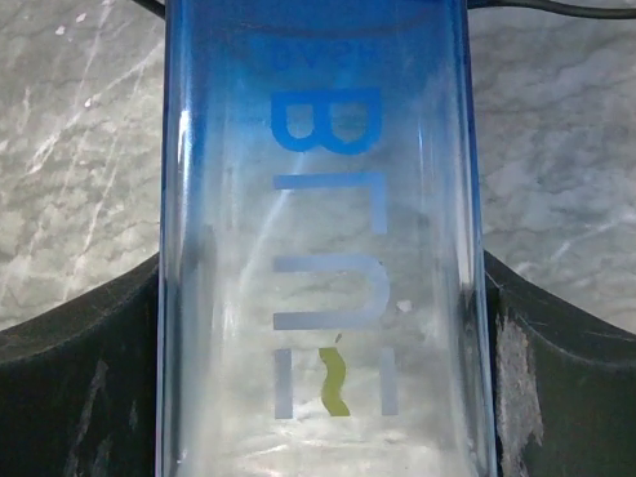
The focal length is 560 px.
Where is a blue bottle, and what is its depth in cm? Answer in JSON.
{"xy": [327, 392], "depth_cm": 9.7}
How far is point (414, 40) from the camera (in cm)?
10.6
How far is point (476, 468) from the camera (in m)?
0.096
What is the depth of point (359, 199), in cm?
10.1
